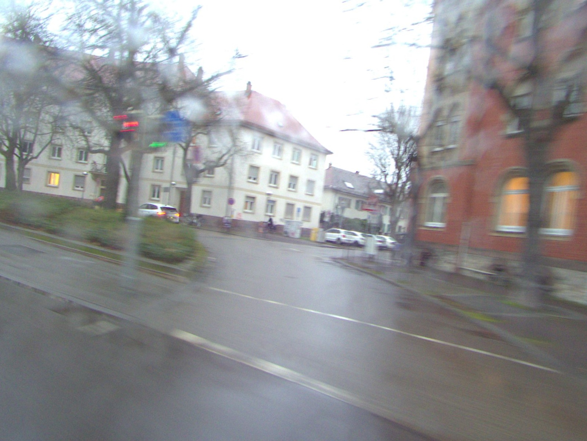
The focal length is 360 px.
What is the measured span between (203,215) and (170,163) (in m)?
7.04

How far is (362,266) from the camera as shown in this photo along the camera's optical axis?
52.5 ft

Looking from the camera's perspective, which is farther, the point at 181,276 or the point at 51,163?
the point at 51,163

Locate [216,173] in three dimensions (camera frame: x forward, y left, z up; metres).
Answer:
(37.52, 7.93, 4.63)

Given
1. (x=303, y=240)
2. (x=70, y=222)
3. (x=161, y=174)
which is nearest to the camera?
(x=70, y=222)

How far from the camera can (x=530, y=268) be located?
9384mm

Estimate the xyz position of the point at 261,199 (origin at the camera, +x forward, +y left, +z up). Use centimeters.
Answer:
(3843, 334, 212)

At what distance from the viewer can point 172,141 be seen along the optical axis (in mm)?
6751

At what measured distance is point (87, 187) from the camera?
41.7 meters

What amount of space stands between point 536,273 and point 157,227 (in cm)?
1253

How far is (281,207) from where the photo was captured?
4017 centimetres

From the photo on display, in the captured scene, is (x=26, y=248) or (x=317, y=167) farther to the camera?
(x=317, y=167)

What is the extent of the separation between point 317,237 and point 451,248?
1716cm

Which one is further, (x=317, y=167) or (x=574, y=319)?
(x=317, y=167)

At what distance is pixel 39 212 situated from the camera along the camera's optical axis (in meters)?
12.3

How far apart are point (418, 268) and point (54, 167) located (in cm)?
4168

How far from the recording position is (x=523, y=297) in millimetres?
9428

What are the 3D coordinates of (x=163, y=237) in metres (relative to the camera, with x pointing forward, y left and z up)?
(11.20, 3.98, -0.50)

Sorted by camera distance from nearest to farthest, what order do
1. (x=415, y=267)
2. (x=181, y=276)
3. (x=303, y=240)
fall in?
(x=181, y=276), (x=415, y=267), (x=303, y=240)

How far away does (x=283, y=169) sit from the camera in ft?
131

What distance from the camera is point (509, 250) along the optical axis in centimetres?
1457

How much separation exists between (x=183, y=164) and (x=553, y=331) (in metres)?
37.4

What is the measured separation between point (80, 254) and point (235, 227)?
2695cm
